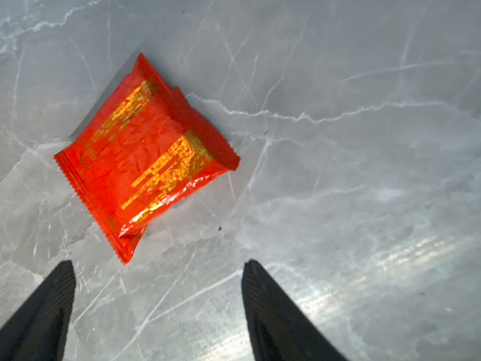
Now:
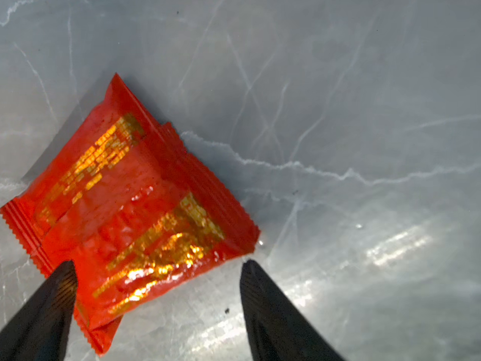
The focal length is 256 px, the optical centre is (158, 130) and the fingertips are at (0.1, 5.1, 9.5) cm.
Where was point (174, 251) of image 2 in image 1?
[180, 169]
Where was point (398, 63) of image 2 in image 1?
[329, 38]
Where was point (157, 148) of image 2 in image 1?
[168, 100]
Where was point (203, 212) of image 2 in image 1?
[199, 142]
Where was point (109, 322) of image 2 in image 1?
[133, 231]
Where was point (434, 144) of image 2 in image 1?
[357, 91]
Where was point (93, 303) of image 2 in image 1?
[122, 214]
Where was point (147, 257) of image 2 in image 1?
[161, 176]
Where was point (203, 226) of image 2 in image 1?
[199, 150]
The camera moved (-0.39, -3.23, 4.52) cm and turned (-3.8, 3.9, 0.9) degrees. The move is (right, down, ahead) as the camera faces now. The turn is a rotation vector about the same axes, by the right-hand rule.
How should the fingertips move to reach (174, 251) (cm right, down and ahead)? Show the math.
In image 1: (180, 169)
Lens distortion: small
With the camera's turn undone = (180, 169) rotated by (3.8, -3.9, -0.9) degrees = (163, 151)
Parallax in y = 151 - 251 = -100 px
Pixels from centre = 151 - 130 = 21 px
Depth = (focal length · move down - pixels from centre · move ahead) / parallax = (256 · (-3.23) - 21 · 4.52) / (-100) = (-826.88 - 94.92) / (-100) = -921.8 / (-100) = 9.2 cm
Right of the camera ≈ 0.6 cm
Down from the camera ≈ 4.1 cm
From the fingertips = (right, down, depth) - fingertips = (0.6, 4.1, 9.2) - (0.1, 5.1, 9.5) = (0.5, -1.0, -0.3) cm
Would the fingertips close on that exact spot? maybe
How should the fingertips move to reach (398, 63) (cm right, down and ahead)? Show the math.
In image 1: (329, 38)
Lens distortion: small
With the camera's turn undone = (329, 38) rotated by (3.8, -3.9, -0.9) degrees = (307, 20)
Parallax in x = 307 - 398 = -91 px
Pixels from centre = 307 - 158 = 149 px
Depth = (focal length · move right - pixels from centre · move ahead) / parallax = (256 · (-0.39) - 149 · 4.52) / (-91) = (-99.84 - 673.48) / (-91) = -773.32 / (-91) = 8.5 cm
Right of the camera ≈ 8.0 cm
Down from the camera ≈ -2.0 cm
From the fingertips = (right, down, depth) - fingertips = (8.0, -2.0, 8.5) - (0.1, 5.1, 9.5) = (7.9, -7.1, -1.0) cm
Would the fingertips close on that exact spot? no
